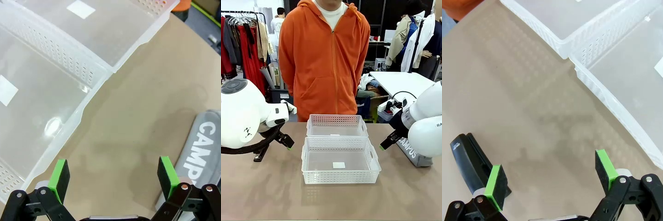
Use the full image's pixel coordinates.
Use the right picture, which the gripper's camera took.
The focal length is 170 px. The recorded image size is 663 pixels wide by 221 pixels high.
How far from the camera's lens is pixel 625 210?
22.7cm

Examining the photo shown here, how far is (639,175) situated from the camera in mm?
234

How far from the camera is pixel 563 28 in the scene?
0.28 m

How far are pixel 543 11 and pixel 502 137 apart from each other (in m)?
0.24

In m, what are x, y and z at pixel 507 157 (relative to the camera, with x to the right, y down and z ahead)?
(-0.068, 0.071, 0.238)

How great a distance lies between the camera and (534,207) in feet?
0.74

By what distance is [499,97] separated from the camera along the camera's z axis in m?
0.25

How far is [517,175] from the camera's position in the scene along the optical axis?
0.23 m

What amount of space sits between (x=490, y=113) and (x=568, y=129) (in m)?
0.12

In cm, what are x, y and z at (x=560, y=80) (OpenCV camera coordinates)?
(1.4, -4.6, 25.9)

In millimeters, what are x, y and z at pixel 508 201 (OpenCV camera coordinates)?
(-67, 141, 226)

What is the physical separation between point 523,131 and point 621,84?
0.580ft

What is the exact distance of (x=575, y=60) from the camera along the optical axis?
7.57 inches

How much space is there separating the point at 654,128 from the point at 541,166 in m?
0.20

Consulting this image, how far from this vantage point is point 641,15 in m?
0.26

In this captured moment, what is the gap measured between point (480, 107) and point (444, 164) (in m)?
0.12

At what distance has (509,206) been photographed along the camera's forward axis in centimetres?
22.4

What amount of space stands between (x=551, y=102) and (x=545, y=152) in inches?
2.94
